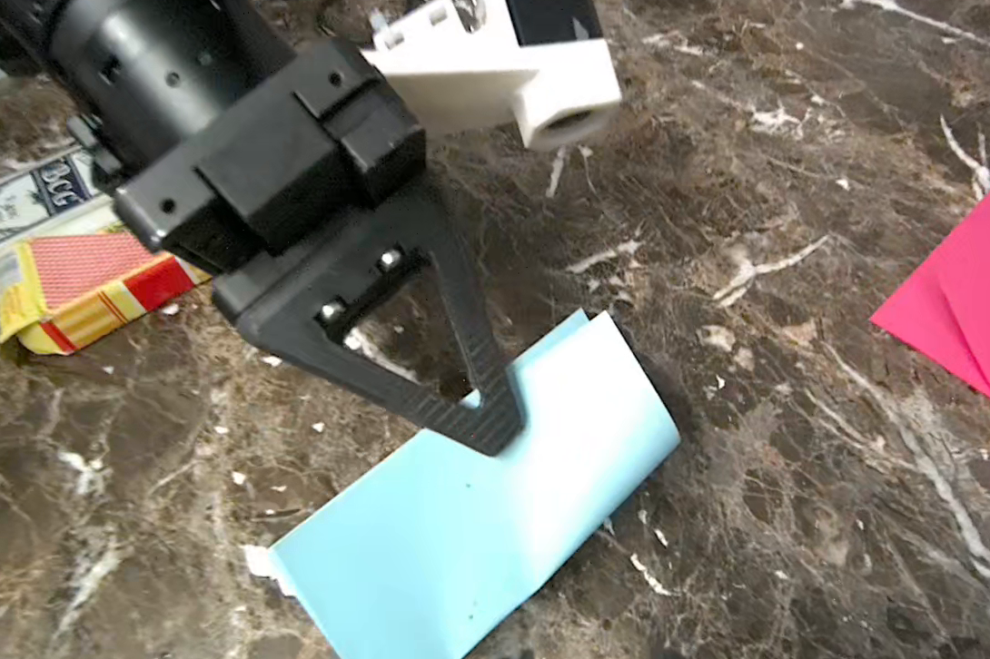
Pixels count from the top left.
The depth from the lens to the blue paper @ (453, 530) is 184 millimetres.
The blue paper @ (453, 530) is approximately 56 millimetres in width.
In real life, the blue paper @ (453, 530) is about 117 millimetres long.
